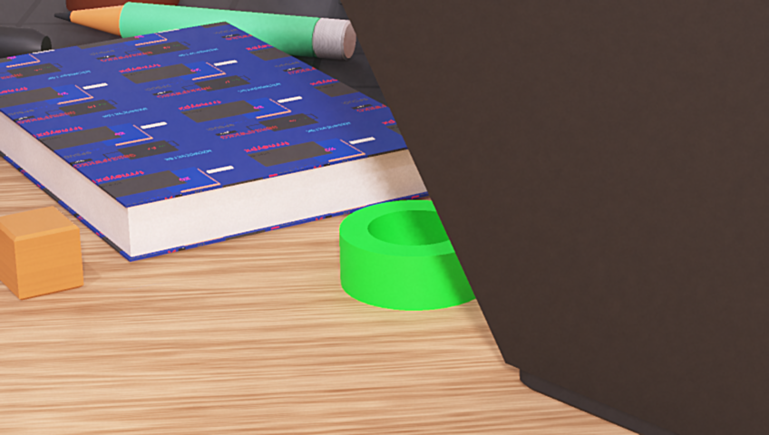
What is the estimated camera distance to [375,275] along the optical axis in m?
0.66

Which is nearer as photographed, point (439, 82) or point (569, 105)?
point (569, 105)

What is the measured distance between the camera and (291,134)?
761 mm

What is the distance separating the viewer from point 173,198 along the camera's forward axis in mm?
704

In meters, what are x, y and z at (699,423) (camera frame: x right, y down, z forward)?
(0.085, 0.056, 0.553)

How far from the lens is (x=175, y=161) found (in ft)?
2.41

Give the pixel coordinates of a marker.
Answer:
[257, 25]

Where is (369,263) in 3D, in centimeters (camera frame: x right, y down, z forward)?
(-0.5, 1.5, 66.3)

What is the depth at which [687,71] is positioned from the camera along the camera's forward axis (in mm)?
443

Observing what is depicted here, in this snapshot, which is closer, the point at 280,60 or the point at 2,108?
the point at 2,108

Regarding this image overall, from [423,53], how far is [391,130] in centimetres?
24.9

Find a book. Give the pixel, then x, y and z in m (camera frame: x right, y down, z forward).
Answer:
[196,139], at (-0.070, -0.029, 0.759)

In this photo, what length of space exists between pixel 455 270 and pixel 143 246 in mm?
115

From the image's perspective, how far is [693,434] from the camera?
22.04 inches

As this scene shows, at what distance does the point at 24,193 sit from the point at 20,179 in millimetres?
15

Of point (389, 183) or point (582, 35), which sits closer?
point (582, 35)

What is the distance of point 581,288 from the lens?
1.787 ft

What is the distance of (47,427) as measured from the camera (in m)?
0.59

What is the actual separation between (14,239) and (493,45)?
0.24 meters
